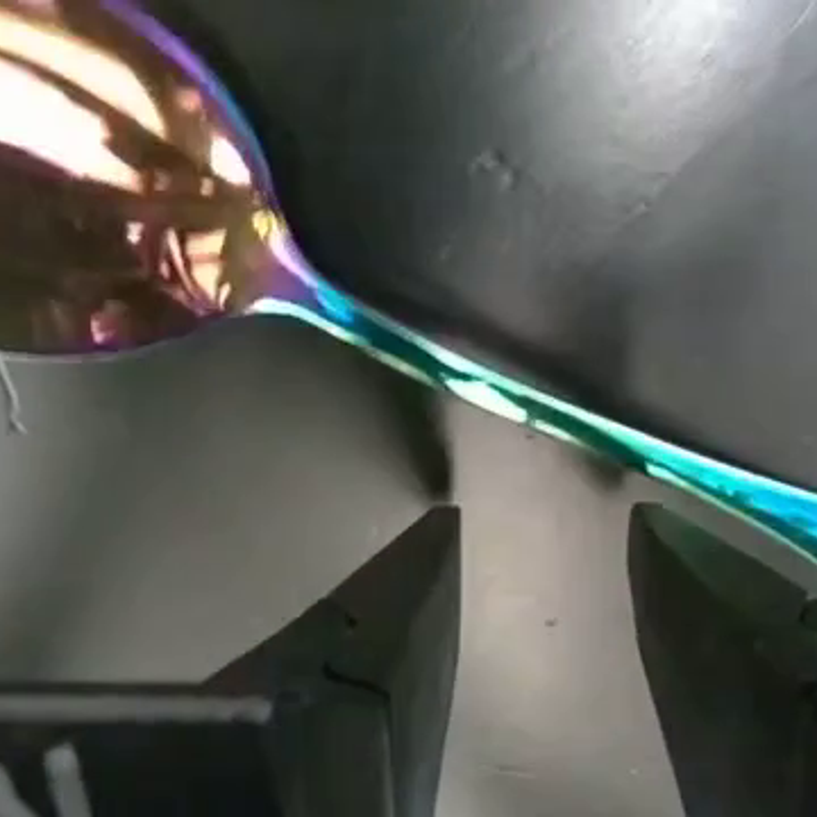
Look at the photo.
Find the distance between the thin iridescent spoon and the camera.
8.4 centimetres.
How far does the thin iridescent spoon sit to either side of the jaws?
Left by 6.4 centimetres.
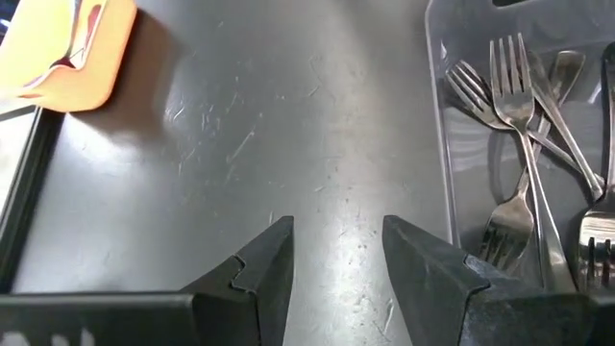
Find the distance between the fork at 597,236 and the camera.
17.5 centimetres.
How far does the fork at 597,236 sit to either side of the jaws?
Right by 15.2 centimetres.
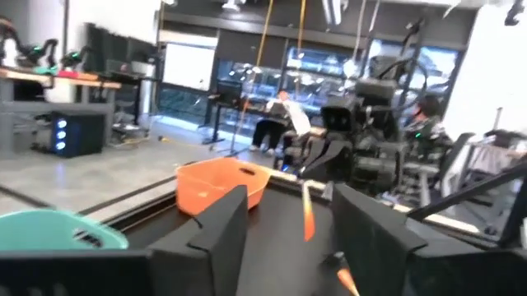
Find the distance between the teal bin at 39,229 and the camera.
29.8 centimetres.
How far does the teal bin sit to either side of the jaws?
Left by 26.7 centimetres.
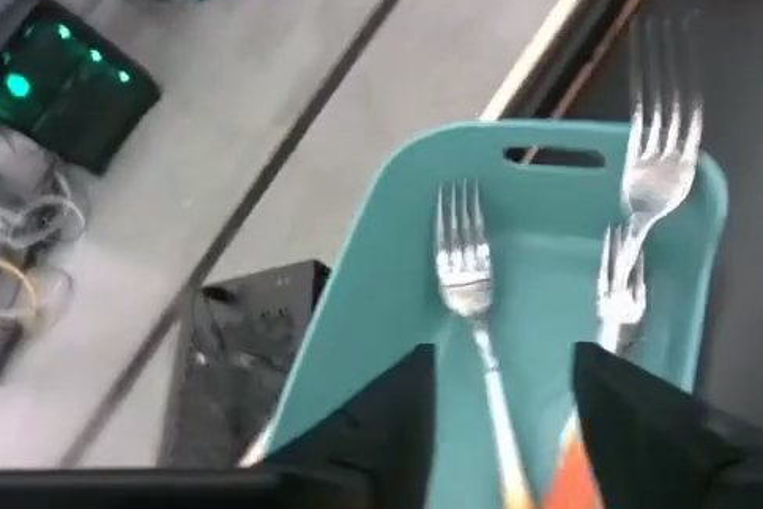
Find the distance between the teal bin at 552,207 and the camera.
25.0 centimetres.
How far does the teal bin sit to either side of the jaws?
Right by 3.6 centimetres.
